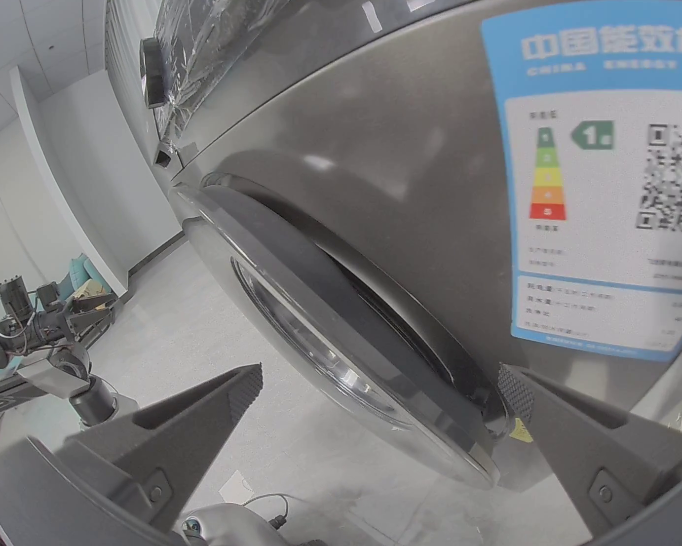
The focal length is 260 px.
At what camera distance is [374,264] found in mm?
119

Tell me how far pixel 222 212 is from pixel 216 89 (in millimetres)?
64

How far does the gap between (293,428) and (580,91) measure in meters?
0.898

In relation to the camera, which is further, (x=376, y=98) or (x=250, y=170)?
(x=250, y=170)

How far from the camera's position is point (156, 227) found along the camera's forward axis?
9.281 ft

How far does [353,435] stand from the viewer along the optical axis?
2.148 ft

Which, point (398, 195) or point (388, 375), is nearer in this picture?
point (398, 195)

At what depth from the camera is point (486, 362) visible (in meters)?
0.113

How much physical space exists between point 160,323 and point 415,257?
6.893 ft

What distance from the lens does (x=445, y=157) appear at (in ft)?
0.199

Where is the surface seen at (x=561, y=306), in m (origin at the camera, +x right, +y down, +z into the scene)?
(0.070, 0.013, 0.064)

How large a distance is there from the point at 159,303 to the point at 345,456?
2.058m

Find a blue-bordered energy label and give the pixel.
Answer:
(625, 177)

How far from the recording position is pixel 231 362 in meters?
1.087

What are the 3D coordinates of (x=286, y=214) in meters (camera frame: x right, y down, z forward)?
(-0.031, -0.032, 0.141)

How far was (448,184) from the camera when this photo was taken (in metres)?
0.066

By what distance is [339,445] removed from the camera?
64.7 cm

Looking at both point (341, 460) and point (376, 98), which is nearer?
point (376, 98)
